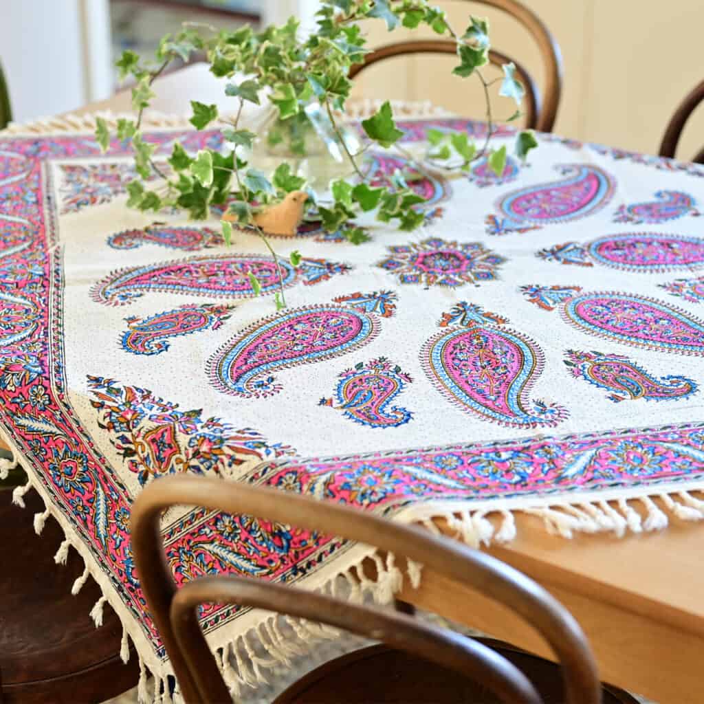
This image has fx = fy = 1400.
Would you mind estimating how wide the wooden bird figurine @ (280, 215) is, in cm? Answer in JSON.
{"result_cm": 4.5}
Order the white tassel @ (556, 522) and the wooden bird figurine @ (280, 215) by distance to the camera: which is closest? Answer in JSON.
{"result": "white tassel"}
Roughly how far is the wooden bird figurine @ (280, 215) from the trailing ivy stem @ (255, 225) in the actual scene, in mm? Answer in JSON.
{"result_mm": 41}
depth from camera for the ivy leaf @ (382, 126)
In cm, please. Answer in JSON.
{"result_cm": 171.6}
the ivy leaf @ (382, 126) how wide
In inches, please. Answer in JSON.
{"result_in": 1.9}
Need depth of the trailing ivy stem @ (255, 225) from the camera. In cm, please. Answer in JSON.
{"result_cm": 183.0}
